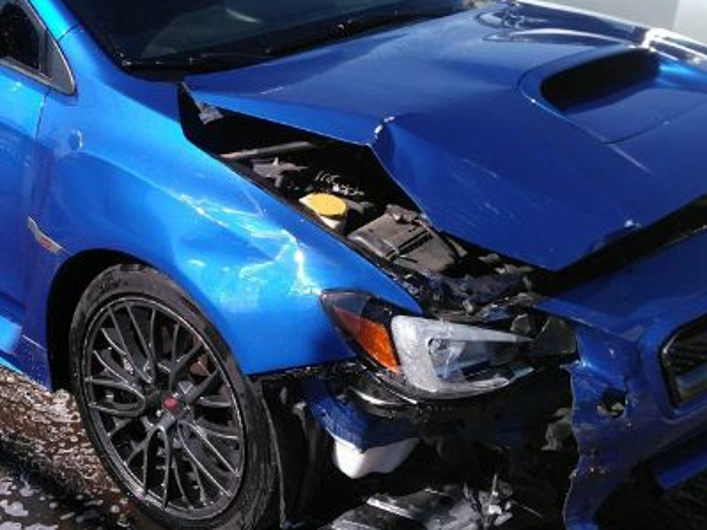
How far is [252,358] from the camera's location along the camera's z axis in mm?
2637

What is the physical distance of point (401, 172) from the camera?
264cm

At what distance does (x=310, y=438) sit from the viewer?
269cm

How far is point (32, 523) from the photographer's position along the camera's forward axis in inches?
120

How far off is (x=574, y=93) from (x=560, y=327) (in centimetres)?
77

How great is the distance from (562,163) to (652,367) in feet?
1.61

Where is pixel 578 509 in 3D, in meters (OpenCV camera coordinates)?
(0.48, 0.53, 2.71)

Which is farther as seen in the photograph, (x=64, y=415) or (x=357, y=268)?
(x=64, y=415)

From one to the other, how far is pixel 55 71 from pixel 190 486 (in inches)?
44.0

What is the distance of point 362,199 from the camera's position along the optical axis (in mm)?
2908

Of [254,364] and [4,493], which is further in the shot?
[4,493]

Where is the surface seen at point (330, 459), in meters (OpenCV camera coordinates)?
(-0.06, 0.44, 2.73)

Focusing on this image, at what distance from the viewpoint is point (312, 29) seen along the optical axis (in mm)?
3422

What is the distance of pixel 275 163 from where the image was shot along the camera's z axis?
2902 millimetres

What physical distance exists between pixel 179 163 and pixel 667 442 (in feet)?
4.15

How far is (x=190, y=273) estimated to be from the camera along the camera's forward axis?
2.70m

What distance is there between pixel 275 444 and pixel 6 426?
1146 millimetres

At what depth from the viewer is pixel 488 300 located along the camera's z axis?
2635mm

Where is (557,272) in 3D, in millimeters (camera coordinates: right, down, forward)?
(437, 12, 2659)

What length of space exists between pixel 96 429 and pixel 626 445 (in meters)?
1.36
